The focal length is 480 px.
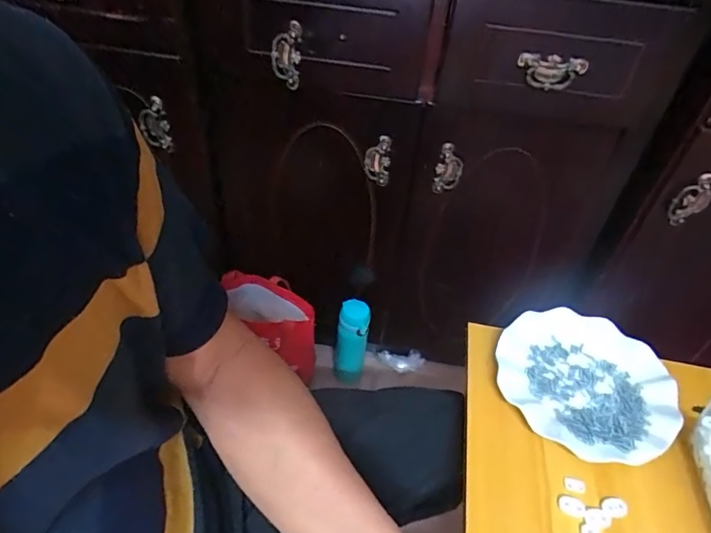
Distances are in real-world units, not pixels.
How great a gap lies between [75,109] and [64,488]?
0.20 m

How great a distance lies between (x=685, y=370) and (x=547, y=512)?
26.7 centimetres

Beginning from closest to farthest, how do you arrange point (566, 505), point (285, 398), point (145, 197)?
point (145, 197)
point (285, 398)
point (566, 505)

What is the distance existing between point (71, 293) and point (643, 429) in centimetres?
51.6

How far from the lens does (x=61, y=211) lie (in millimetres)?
226

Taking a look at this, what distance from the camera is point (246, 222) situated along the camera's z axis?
1.01 m

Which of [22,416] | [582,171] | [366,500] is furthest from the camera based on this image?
[582,171]

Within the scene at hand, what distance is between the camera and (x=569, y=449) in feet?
1.52

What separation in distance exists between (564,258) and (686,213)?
20.2cm

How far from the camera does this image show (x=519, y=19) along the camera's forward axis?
1.994 ft

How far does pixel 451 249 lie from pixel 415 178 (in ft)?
0.61

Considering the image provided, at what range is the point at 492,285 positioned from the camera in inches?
37.57

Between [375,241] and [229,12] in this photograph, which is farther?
[375,241]

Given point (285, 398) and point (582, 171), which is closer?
point (285, 398)

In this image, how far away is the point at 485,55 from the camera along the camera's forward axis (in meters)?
0.64

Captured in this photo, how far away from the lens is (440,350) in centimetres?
107.1

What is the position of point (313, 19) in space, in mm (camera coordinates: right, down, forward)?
(-54, -315, 616)

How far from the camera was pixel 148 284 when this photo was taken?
0.28 m

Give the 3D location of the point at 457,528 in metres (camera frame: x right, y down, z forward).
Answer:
(0.113, 0.292, 0.538)

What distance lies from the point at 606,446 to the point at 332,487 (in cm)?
28.0

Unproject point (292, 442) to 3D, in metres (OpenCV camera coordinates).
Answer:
(-0.048, 0.135, 0.371)

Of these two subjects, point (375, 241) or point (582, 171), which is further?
point (375, 241)

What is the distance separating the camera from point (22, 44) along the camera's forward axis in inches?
8.57
